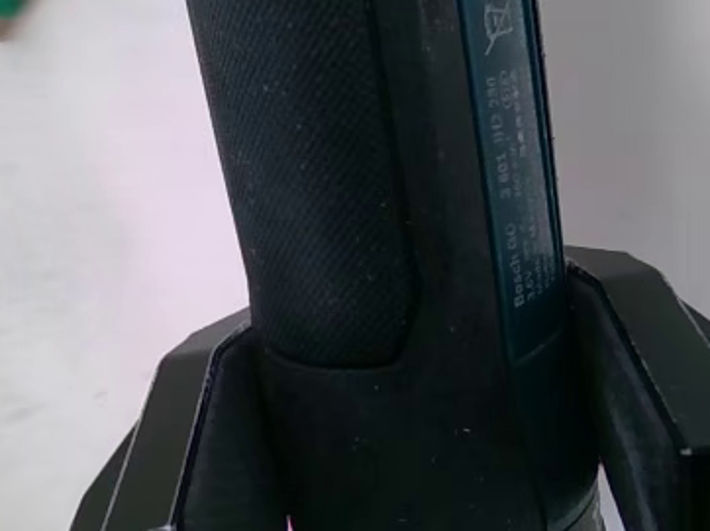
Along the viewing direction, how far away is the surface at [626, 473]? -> 2.8 inches.
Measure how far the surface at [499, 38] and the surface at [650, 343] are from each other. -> 1.2 inches.
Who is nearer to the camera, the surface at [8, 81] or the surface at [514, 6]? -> The surface at [514, 6].
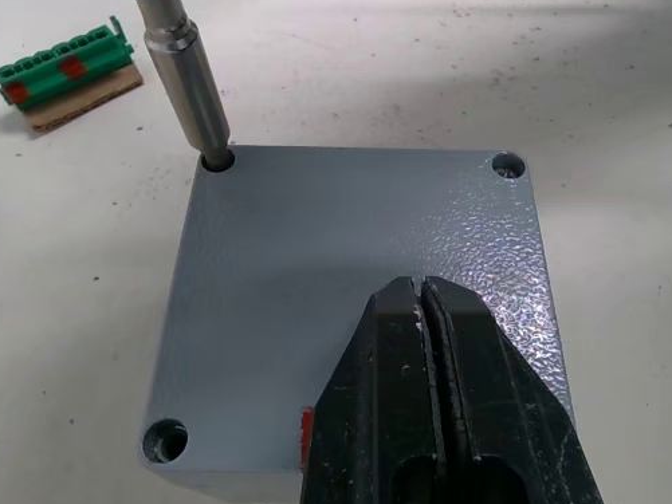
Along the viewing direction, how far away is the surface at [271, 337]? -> 4.0 inches.
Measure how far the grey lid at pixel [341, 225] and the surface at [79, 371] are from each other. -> 3.7 inches.
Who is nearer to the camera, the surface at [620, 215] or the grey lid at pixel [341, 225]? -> The grey lid at pixel [341, 225].
